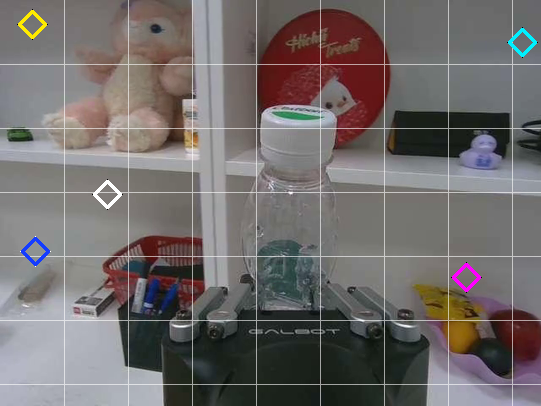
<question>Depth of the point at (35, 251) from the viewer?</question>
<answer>91.0 cm.</answer>
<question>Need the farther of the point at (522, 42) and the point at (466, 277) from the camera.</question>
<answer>It's the point at (466, 277).</answer>
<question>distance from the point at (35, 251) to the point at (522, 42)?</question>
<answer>roughly 118.7 cm</answer>
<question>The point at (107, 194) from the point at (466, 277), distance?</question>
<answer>My estimate is 82.0 cm.</answer>
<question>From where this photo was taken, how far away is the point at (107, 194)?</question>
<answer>Its depth is about 80.1 cm.</answer>
